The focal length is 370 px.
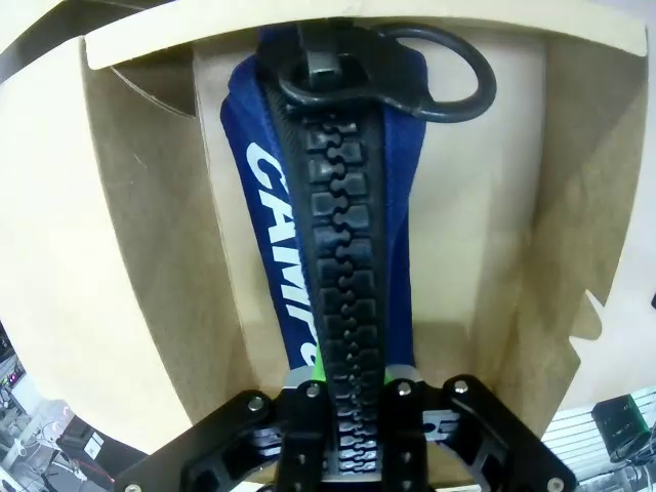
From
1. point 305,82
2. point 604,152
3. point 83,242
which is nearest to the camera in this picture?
point 305,82

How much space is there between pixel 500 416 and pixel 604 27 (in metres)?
0.121

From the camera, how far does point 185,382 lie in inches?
6.51

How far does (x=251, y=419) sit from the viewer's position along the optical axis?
0.333 feet

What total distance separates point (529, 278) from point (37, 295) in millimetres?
288

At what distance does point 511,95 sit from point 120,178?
183 millimetres

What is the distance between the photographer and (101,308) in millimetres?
147

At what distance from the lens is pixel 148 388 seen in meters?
0.166

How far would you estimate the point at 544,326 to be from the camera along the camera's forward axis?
17.0cm

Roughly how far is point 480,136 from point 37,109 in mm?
203

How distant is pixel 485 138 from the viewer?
0.171m

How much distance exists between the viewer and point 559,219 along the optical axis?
15.4cm

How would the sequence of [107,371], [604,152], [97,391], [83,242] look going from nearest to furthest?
[604,152] → [83,242] → [107,371] → [97,391]

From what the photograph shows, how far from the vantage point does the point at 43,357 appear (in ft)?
0.671

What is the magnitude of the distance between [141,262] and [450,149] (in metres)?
0.155

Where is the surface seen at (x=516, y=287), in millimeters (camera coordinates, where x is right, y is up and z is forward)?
(116, -22, 208)

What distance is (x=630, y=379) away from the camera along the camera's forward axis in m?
0.240

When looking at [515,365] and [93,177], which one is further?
[515,365]

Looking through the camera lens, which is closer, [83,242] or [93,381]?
[83,242]

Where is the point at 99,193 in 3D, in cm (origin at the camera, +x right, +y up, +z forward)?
(-8.3, 2.2, 11.6)

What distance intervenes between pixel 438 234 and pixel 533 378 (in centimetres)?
10.2

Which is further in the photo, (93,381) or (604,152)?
(93,381)

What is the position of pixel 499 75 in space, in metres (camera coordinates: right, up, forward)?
(0.085, 0.088, 0.154)
